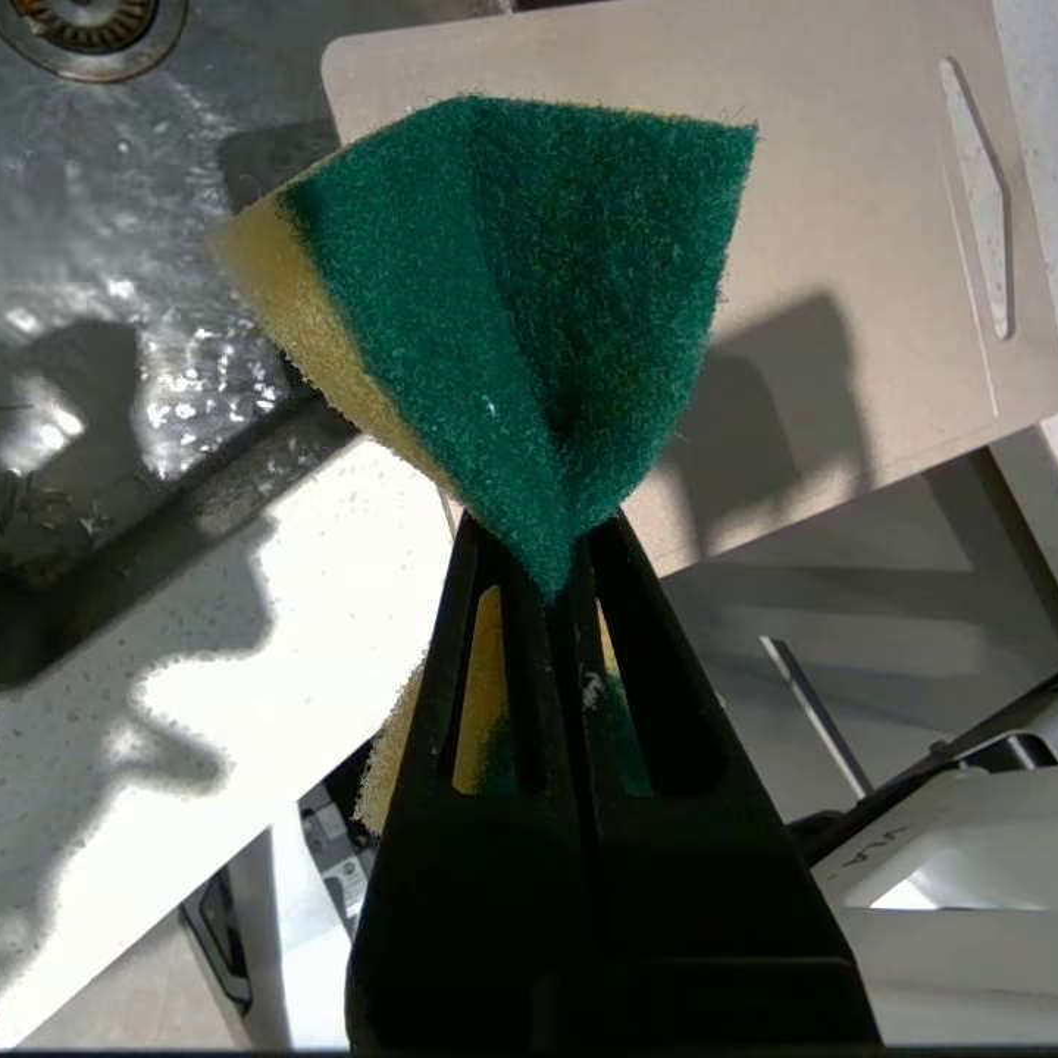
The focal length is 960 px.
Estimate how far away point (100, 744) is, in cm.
35.4
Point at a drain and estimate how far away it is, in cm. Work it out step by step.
Pixel: (119, 46)
Edges: (6, 41), (175, 41)
Size in the image = 175 - 6 = 169 px
Actual size ≈ 8.0 cm
Distance from the camera = focal length · actual size / size in the image = 960 · 8.0 / 169 = 45.4 cm
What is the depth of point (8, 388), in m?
0.45
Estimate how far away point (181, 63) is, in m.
0.49
